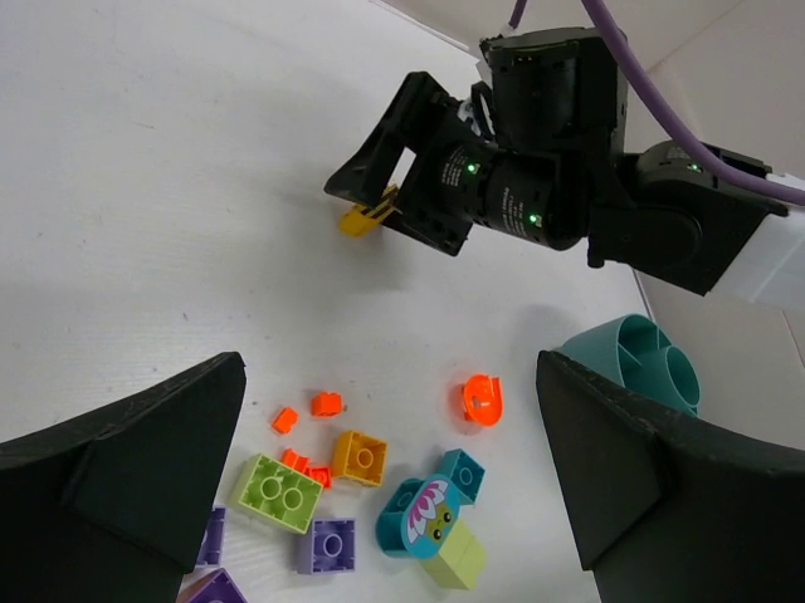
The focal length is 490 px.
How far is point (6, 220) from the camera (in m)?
0.280
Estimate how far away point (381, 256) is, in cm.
45.2
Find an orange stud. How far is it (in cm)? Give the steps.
Pixel: (482, 395)
Edges: (483, 374), (483, 425)
Span in pixels = 425 - 374 = 51 px
Real span ≈ 4.5 cm
Distance from the camera = focal length · real span / span in pixels = 490 · 4.5 / 51 = 43.2 cm
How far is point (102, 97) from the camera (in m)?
0.341
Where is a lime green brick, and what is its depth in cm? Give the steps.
Pixel: (272, 493)
Edges: (239, 478), (313, 511)
Span in pixels = √((313 - 239)² + (511 - 478)²) = 81 px
Real span ≈ 5.1 cm
Distance from the camera = focal length · real span / span in pixels = 490 · 5.1 / 81 = 30.9 cm
